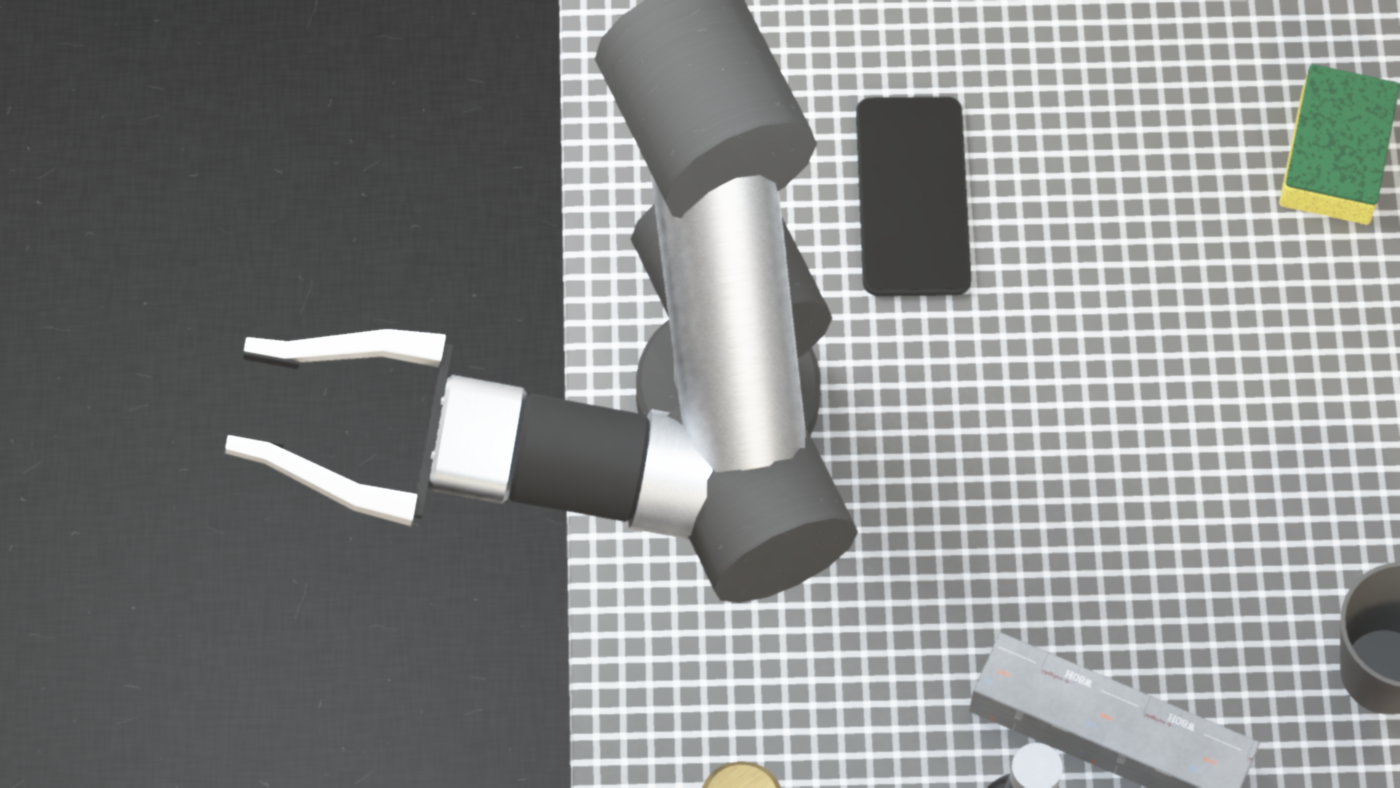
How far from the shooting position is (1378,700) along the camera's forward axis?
8.041 ft

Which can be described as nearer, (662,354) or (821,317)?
(821,317)

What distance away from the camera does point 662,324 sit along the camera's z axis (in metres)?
2.570

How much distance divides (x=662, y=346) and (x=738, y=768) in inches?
14.16

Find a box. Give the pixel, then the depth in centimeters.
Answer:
(1106, 721), 243.7 centimeters

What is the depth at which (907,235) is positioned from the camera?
2.627m

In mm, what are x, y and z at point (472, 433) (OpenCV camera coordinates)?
(-138, 24, 2258)

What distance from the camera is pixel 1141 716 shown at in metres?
2.438

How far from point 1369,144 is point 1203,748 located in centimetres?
47.7

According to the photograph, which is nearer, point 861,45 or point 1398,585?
point 1398,585

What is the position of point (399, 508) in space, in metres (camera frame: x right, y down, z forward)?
(-0.182, 0.069, 2.250)

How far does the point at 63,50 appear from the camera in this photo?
11.458 ft

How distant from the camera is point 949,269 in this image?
2615 mm

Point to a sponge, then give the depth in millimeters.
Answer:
(1340, 144), 2629 millimeters

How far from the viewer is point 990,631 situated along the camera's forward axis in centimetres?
250.7

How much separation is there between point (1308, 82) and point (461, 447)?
2.446 feet

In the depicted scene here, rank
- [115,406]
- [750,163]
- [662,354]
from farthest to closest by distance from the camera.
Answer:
1. [115,406]
2. [662,354]
3. [750,163]

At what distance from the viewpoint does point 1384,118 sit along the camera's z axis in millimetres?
2638

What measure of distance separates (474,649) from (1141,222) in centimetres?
85.5
